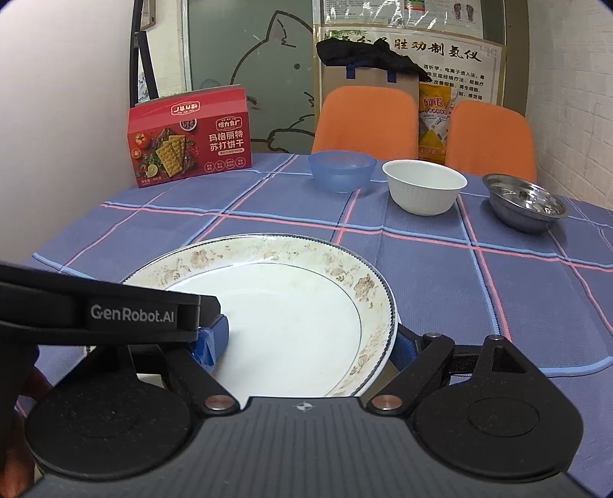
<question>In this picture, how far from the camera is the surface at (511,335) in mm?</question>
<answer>177 millimeters.</answer>
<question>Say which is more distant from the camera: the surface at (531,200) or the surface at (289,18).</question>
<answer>The surface at (289,18).</answer>
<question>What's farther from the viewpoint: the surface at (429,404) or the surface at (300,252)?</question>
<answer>The surface at (300,252).</answer>
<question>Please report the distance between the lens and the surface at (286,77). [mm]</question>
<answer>1348 millimeters.</answer>
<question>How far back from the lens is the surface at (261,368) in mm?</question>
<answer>129 millimeters.</answer>
